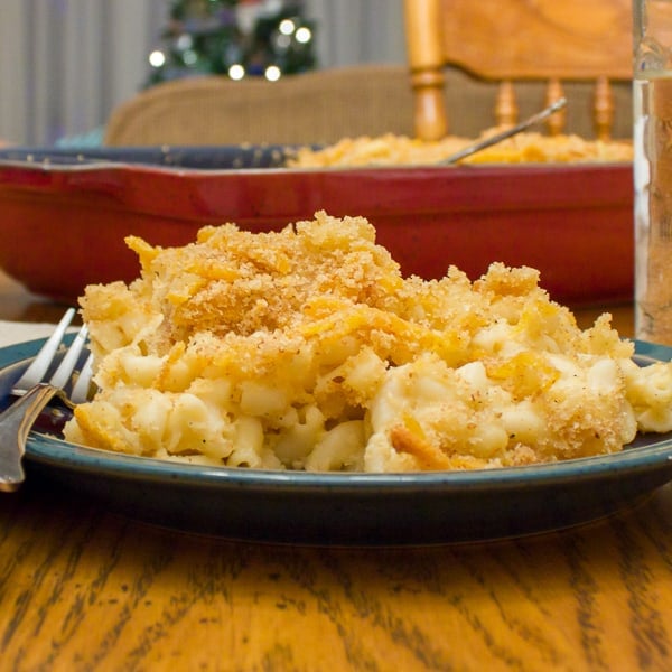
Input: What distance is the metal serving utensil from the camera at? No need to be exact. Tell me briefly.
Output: Its depth is about 89 cm.
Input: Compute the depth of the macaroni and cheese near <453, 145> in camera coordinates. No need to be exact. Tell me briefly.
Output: Roughly 96 cm from the viewpoint.
